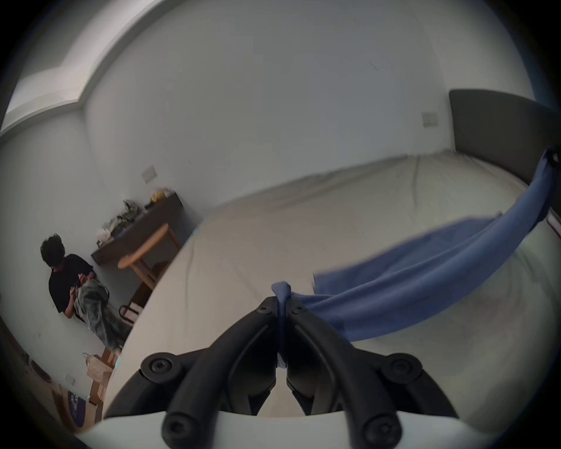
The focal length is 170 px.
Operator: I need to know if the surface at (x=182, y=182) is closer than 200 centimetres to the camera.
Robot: yes
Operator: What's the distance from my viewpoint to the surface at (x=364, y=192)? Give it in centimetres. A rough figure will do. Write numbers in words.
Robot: sixty-seven centimetres
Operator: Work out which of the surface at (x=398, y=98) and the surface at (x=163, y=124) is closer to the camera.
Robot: the surface at (x=398, y=98)
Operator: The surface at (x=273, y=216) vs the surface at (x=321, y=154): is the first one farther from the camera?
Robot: no
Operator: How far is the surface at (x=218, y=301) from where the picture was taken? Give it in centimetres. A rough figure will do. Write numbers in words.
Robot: forty-three centimetres
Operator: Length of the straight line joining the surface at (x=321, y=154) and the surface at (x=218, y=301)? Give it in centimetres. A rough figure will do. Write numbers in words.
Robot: ninety-six centimetres
